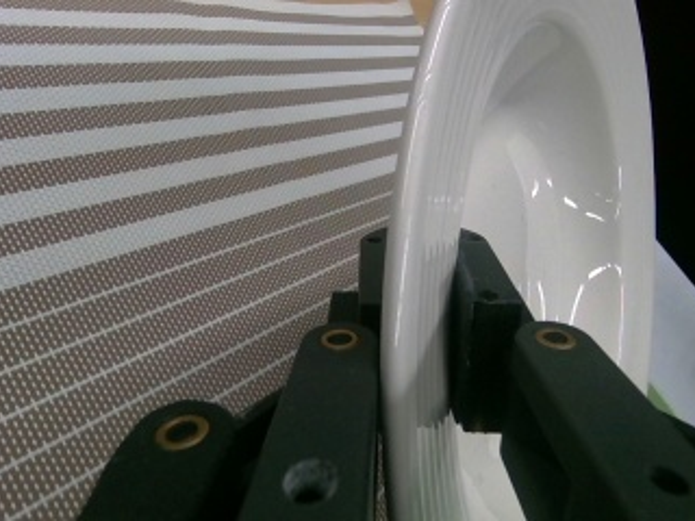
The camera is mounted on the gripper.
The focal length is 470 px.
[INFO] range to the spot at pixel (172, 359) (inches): 6.7
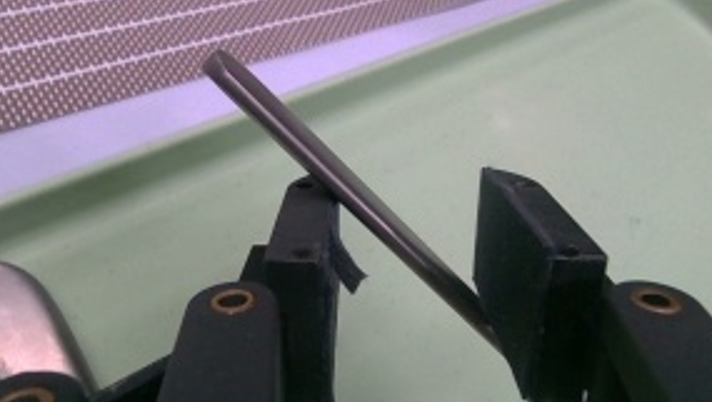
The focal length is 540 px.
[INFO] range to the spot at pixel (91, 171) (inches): 4.9
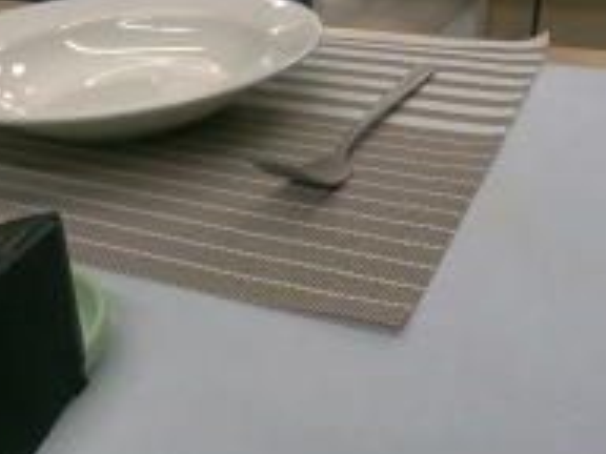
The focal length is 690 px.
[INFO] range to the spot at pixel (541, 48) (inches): 16.8
